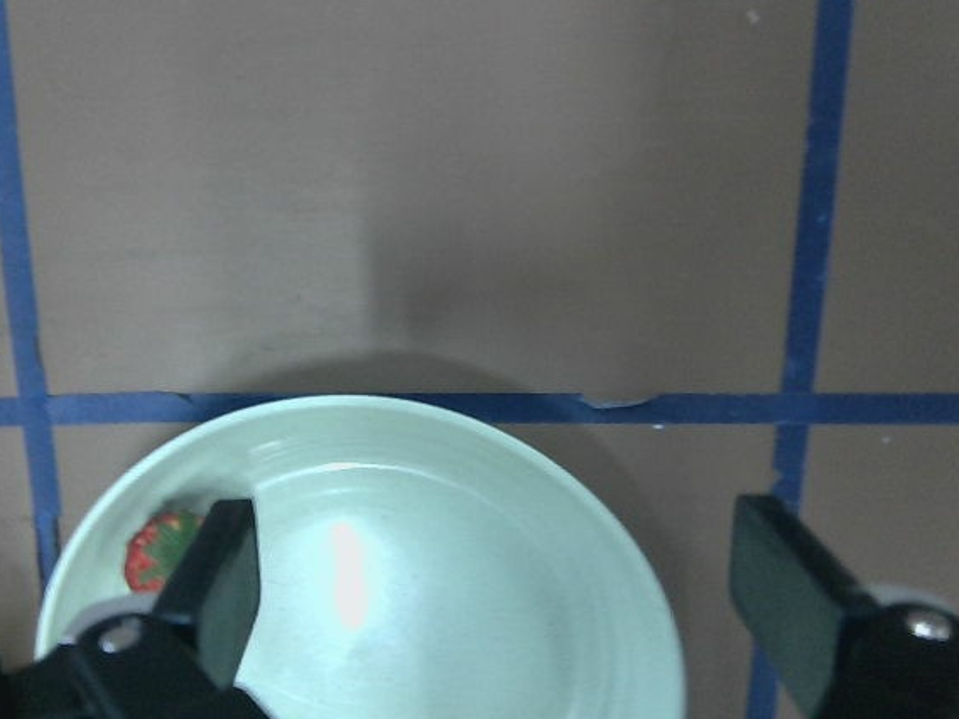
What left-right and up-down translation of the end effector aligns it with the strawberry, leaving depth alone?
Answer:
left: 3.7 inches; down: 1.5 inches
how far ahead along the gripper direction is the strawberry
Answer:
around 2.4 inches
